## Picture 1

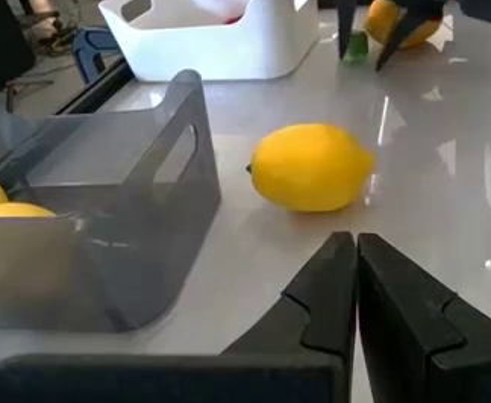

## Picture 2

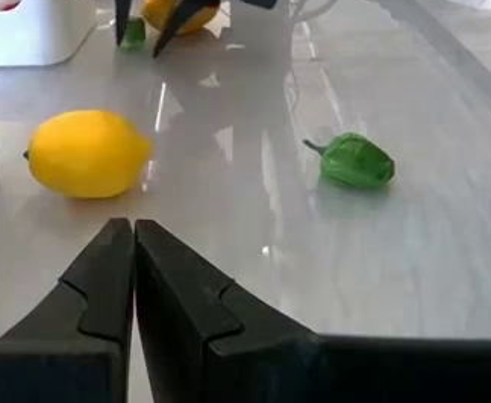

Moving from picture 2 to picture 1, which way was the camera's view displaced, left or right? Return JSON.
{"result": "left"}
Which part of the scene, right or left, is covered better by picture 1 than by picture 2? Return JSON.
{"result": "left"}
